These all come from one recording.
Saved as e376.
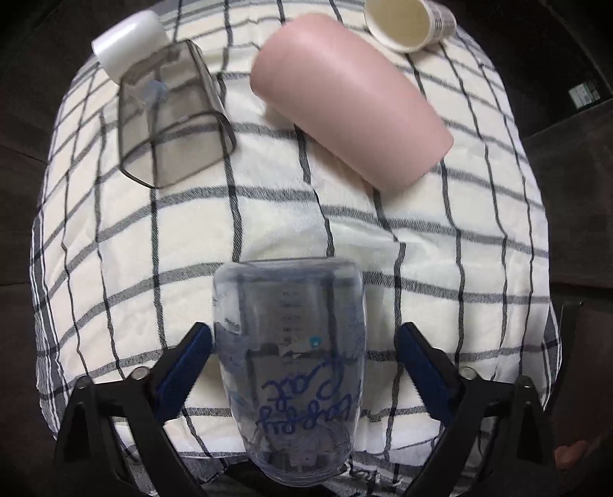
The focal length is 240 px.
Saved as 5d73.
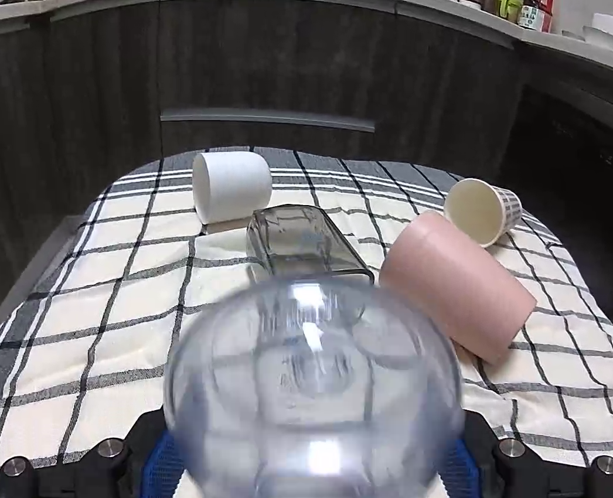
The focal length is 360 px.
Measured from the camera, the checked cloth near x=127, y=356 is 21 centimetres away.
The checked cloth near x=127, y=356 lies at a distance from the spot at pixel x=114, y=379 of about 2 centimetres.
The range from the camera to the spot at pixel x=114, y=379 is 19 centimetres.
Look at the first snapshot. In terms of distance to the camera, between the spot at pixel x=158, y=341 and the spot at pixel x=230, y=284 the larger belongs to the spot at pixel x=158, y=341.
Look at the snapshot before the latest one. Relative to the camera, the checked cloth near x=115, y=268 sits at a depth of 14 centimetres.
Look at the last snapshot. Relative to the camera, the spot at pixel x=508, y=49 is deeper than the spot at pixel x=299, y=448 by 73 centimetres.
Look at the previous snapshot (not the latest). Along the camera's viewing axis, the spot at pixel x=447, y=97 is 15 centimetres out.
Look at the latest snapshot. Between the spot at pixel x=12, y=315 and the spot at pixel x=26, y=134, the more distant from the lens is the spot at pixel x=26, y=134.
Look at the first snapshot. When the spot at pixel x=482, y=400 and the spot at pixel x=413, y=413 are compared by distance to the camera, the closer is the spot at pixel x=482, y=400.
